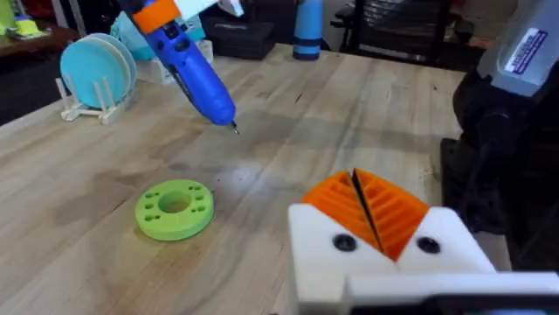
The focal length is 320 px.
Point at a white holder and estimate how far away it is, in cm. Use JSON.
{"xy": [76, 108], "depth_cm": 57.5}
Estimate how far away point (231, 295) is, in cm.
31.0
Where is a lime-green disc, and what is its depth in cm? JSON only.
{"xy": [175, 204], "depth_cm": 40.1}
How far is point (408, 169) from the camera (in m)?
0.49
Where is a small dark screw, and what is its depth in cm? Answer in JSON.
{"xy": [344, 241], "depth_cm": 11.9}
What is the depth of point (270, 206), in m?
0.41
